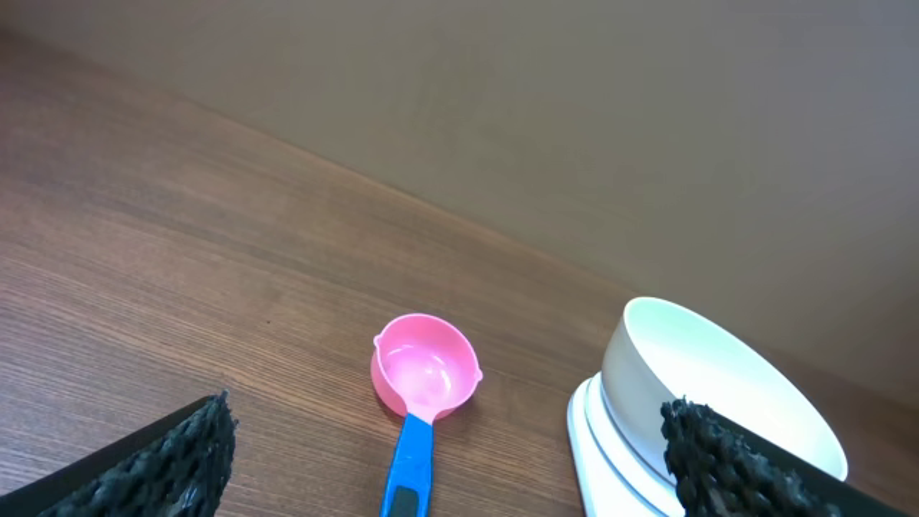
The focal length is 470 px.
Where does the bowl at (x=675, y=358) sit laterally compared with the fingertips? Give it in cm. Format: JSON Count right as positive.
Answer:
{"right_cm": 18.7}
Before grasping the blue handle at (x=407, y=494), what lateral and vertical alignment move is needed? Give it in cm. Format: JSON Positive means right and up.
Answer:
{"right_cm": -2.8, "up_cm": -15.1}
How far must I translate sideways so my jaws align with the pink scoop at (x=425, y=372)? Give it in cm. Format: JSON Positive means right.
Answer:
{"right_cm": -2.5}
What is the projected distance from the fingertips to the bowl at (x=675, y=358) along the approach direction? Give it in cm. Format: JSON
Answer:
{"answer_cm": 25.5}
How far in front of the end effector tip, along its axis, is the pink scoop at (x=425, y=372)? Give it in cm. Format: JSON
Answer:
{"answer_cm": 20.0}
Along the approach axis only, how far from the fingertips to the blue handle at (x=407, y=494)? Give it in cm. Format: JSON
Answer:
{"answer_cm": 9.8}
